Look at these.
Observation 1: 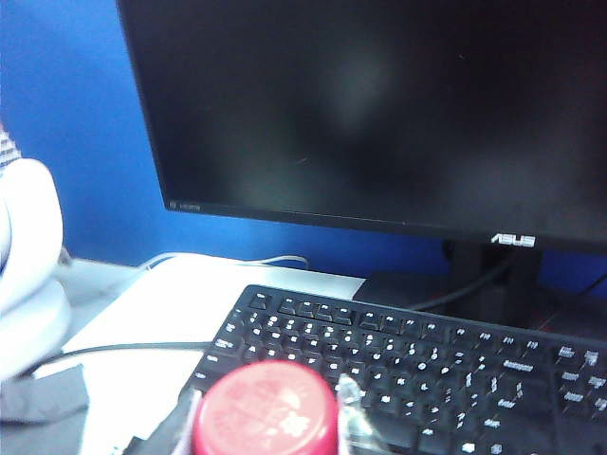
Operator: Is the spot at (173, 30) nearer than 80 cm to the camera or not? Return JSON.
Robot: {"value": true}
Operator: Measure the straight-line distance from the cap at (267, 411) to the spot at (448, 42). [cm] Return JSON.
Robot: {"value_cm": 26.8}
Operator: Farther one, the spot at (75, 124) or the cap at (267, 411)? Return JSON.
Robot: {"value": "spot at (75, 124)"}
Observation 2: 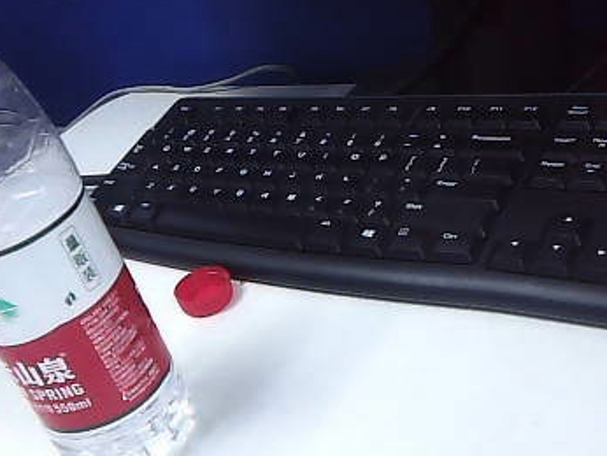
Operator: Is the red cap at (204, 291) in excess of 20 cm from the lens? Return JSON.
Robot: {"value": true}
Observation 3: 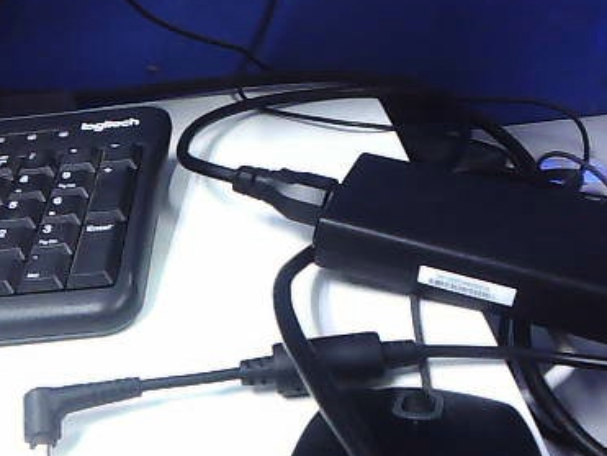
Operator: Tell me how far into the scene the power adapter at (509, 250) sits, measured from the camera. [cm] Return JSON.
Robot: {"value_cm": 27.0}
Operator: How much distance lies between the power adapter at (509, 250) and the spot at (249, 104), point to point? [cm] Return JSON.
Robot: {"value_cm": 22.6}
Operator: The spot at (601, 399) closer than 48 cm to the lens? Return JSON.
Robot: {"value": true}
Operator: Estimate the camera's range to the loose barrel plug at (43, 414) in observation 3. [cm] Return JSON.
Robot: {"value_cm": 22.6}
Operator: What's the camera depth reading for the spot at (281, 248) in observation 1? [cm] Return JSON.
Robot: {"value_cm": 58.0}
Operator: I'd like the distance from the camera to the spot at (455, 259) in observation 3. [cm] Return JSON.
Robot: {"value_cm": 26.7}
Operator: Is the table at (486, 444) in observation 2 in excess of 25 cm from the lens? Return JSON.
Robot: {"value": true}
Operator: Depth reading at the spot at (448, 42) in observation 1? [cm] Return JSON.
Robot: {"value_cm": 28.2}
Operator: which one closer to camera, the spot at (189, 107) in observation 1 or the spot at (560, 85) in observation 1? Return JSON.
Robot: {"value": "spot at (560, 85) in observation 1"}
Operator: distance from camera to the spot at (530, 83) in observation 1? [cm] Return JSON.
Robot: {"value_cm": 28.0}
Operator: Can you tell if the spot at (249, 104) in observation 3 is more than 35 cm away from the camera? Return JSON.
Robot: {"value": true}
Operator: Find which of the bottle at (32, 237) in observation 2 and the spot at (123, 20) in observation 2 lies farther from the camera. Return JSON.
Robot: {"value": "spot at (123, 20) in observation 2"}
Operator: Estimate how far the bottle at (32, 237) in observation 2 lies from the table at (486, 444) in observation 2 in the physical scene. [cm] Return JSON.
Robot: {"value_cm": 19.2}
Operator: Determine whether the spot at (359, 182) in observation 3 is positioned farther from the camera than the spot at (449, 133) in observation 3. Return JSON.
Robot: {"value": false}
